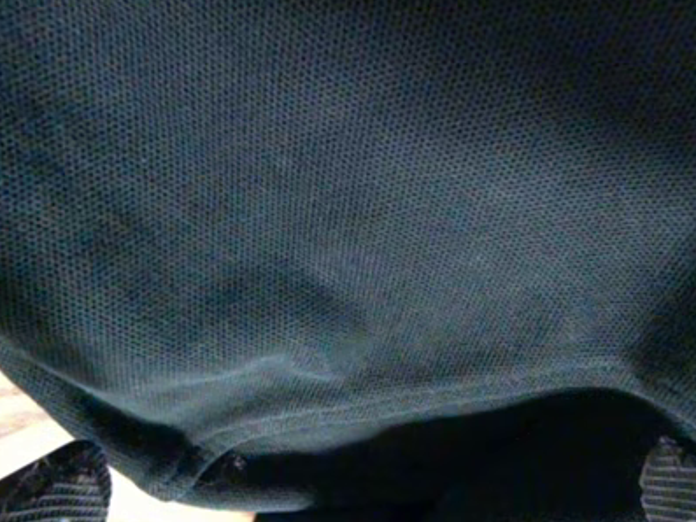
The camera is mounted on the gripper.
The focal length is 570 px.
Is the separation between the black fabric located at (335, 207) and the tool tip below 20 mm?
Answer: no
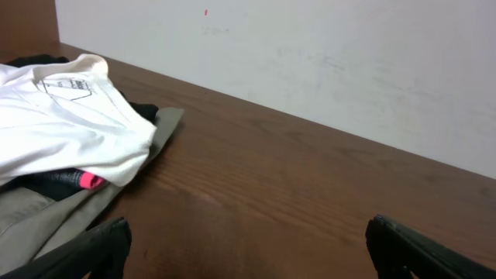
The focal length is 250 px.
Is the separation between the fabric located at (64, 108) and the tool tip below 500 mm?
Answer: yes
